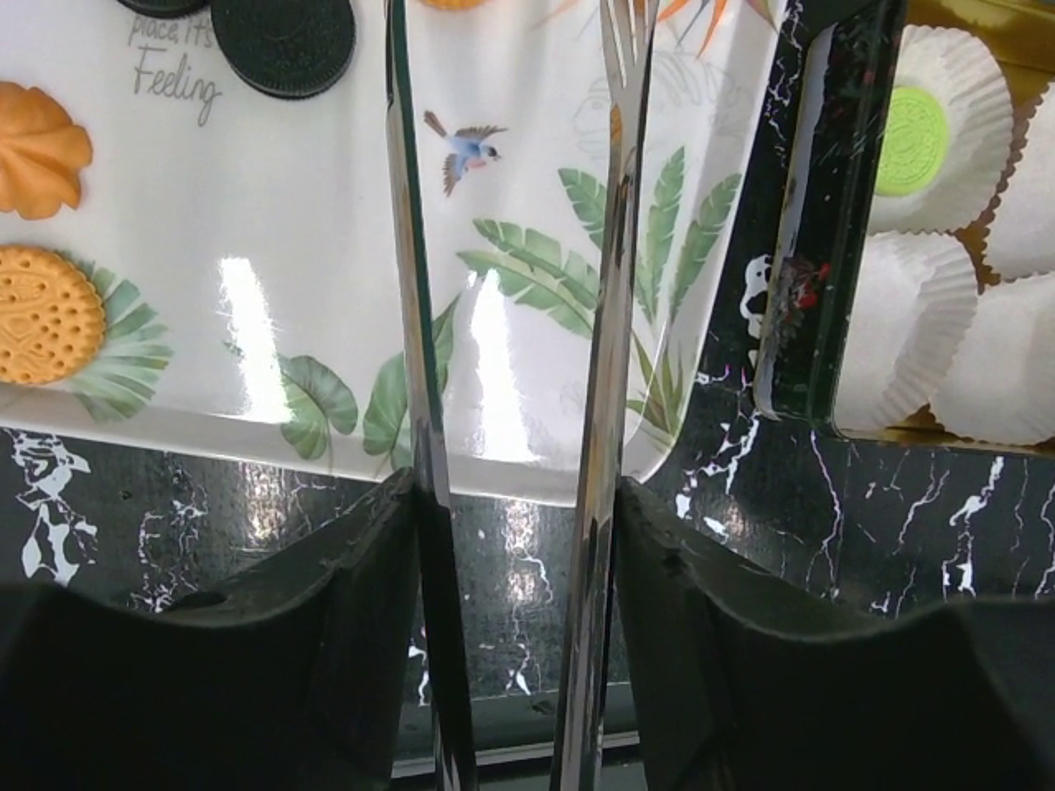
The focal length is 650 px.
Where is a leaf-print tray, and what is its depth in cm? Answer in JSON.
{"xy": [228, 231], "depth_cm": 23.3}
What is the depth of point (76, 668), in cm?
3.7
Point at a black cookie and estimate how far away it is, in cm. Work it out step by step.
Position in the image: (290, 48)
Opposite edges: (223, 49), (353, 49)
Apparent span = 353 - 223 = 130 px
Physical span: about 4.2 cm
Distance = focal length * physical span / apparent span = 650 * 4.2 / 130 = 21.0 cm
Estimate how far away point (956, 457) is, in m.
0.32
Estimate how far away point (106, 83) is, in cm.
21.7
